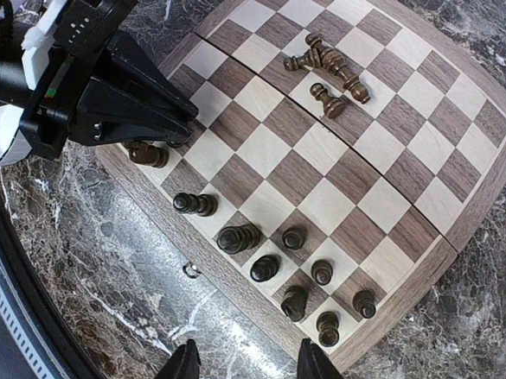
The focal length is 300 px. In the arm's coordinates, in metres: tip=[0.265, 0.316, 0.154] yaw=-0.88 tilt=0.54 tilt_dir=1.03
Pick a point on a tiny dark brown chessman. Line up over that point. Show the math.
Tiny dark brown chessman: pixel (311, 58)
Spot straight below the gripper: (280, 289)
Error right in the picture ≈ 0.029 m
Error up in the picture ≈ 0.168 m
Picture right, in the arm's axes = (cos(yaw), sin(yaw)) = (cos(-0.88), sin(-0.88)) = (0.637, -0.771)
Picture up, in the arm's axes = (-sin(yaw), cos(yaw)) = (0.771, 0.637)
Move = error right · picture right + error up · picture up = 0.029 · (0.637, -0.771) + 0.168 · (0.771, 0.637) = (0.148, 0.085) m
New position = tip + move = (0.265, 0.316) + (0.148, 0.085) = (0.413, 0.401) m
Distance to move = √(0.148² + 0.085²) = 0.171 m
Already lined up (within 0.02 m)? 0.171 ≥ 0.02, so no
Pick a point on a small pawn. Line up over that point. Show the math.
Small pawn: pixel (333, 105)
Spot straight below the gripper: (280, 289)
Error right in the picture ≈ 0.041 m
Error up in the picture ≈ 0.130 m
Picture right, in the arm's axes = (cos(yaw), sin(yaw)) = (cos(-0.88), sin(-0.88)) = (0.637, -0.771)
Picture up, in the arm's axes = (-sin(yaw), cos(yaw)) = (0.771, 0.637)
Move = error right · picture right + error up · picture up = 0.041 · (0.637, -0.771) + 0.130 · (0.771, 0.637) = (0.126, 0.051) m
New position = tip + move = (0.265, 0.316) + (0.126, 0.051) = (0.391, 0.367) m
Distance to move = √(0.126² + 0.051²) = 0.136 m
Already lined up (within 0.02 m)? 0.136 ≥ 0.02, so no
